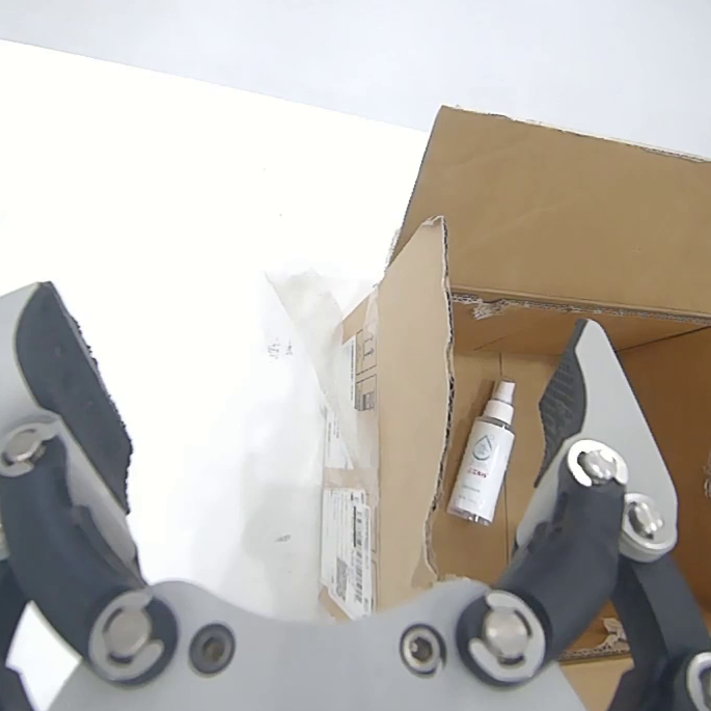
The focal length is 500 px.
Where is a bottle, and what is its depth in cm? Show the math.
Position in the image: (487, 456)
Endpoints: (468, 519), (509, 381)
Size in the image = sqrt((509 - 468)^2 + (519 - 381)^2) = 144 px
Physical size ≈ 13.8 cm
Depth = focal length * physical size / size in the image = 500 * 13.8 / 144 = 47.9 cm
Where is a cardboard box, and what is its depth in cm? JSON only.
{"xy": [528, 227], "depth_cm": 32.4}
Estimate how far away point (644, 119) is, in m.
1.587
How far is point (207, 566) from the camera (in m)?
0.412
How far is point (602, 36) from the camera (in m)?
1.656
